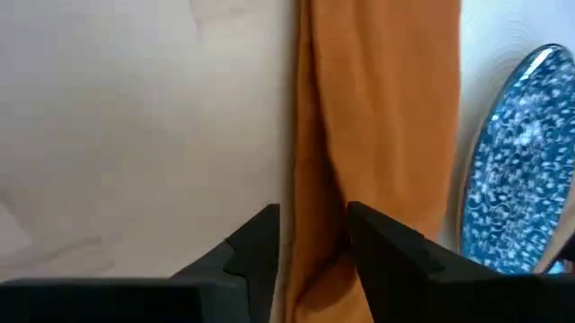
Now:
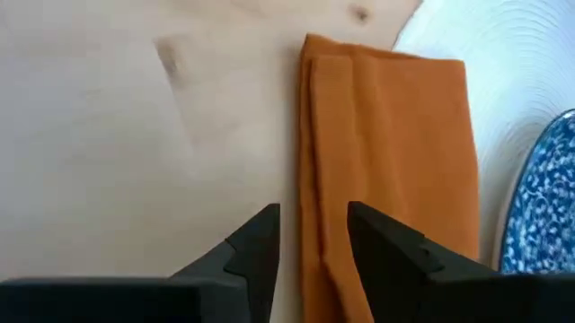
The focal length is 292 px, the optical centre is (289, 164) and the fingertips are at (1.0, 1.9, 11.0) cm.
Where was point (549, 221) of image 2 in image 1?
[513, 152]
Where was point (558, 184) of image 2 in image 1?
[526, 119]
